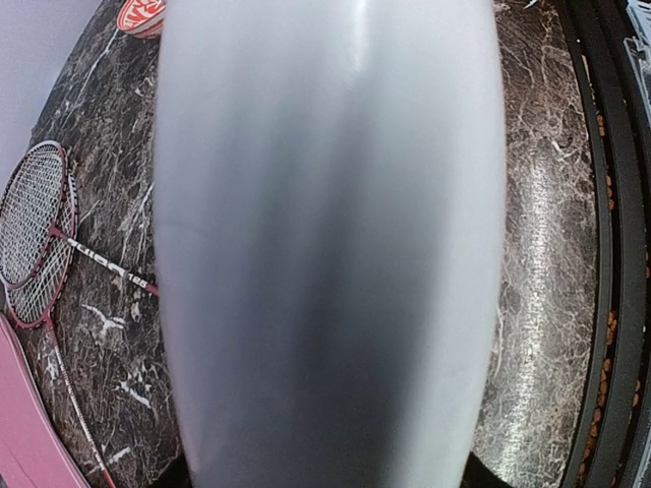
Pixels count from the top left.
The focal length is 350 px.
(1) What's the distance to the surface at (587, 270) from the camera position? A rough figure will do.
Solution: 166 mm
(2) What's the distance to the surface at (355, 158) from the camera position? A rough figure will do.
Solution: 45 mm
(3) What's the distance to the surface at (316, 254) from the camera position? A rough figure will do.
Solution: 48 mm
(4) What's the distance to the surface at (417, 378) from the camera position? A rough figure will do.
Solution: 49 mm
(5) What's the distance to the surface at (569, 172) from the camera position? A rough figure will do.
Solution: 181 mm
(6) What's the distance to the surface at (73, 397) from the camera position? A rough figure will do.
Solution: 256 mm
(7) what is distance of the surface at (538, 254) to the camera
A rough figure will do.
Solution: 179 mm
